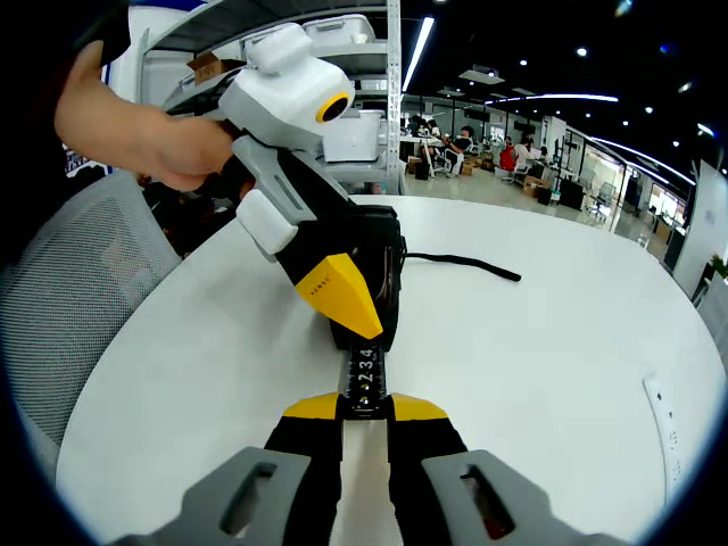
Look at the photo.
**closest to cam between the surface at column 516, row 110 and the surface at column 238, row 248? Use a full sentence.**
Checking the surface at column 516, row 110 against the surface at column 238, row 248, the one with less depth is the surface at column 238, row 248.

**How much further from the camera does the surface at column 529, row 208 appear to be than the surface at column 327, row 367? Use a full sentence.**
Seen from the camera, the surface at column 529, row 208 lies further off than the surface at column 327, row 367 by about 266.2 cm.

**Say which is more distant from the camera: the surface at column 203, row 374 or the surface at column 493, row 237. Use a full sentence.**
When the surface at column 203, row 374 and the surface at column 493, row 237 are compared by camera distance, the farther is the surface at column 493, row 237.

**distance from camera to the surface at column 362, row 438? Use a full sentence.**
From the lens, the surface at column 362, row 438 is about 11.5 cm away.

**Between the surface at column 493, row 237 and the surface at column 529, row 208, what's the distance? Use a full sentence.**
A straight line from the surface at column 493, row 237 to the surface at column 529, row 208 would be 343.6 cm long.

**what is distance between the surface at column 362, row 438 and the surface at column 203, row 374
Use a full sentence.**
As the crow flies, the surface at column 362, row 438 to the surface at column 203, row 374 is 12.6 cm.

